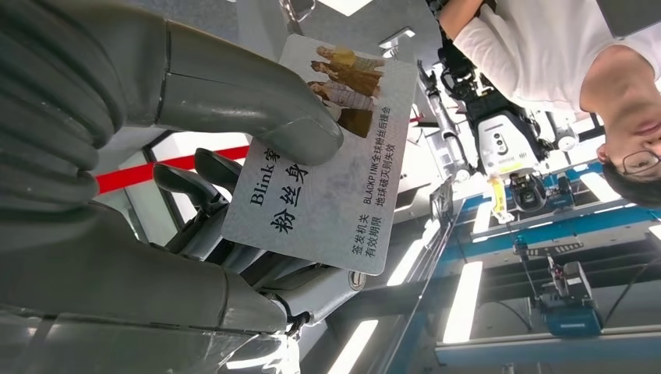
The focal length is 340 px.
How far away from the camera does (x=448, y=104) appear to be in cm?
222.5

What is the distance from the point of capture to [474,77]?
2064 millimetres

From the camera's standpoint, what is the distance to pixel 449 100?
2.198 meters
